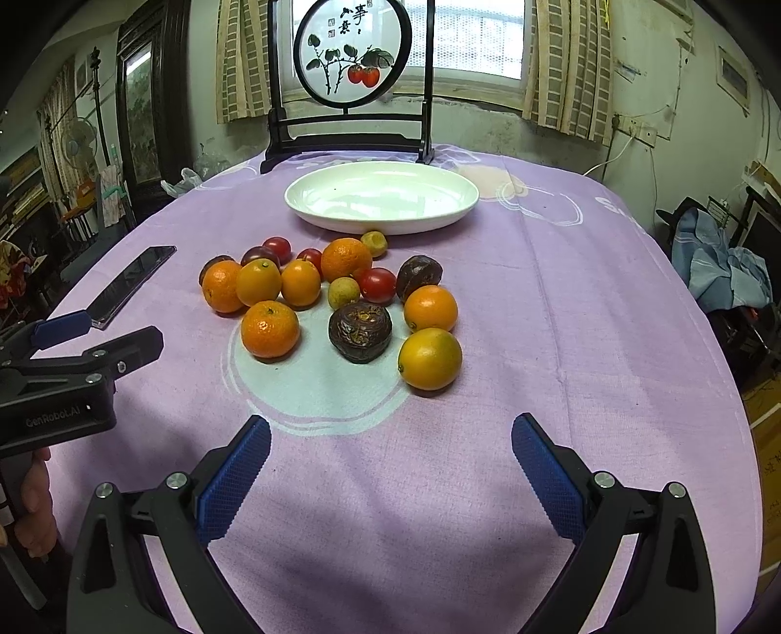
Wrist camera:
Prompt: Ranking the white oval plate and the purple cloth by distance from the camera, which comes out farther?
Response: The white oval plate

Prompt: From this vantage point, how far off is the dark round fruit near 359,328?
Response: 0.198 metres

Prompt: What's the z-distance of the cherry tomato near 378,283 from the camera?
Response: 0.235 metres

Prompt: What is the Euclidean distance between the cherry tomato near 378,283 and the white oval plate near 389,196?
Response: 0.231 metres

